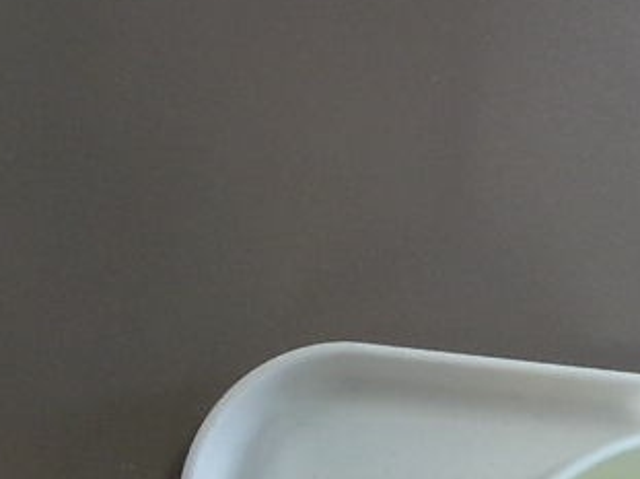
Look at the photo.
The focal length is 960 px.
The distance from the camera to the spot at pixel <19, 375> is 227 mm.
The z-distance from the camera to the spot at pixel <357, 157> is 237 mm.
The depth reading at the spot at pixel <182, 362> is 227 mm.
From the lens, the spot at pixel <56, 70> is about 242 mm away.
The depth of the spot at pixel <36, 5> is 246 mm.
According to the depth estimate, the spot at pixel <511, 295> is 229 mm from the camera.
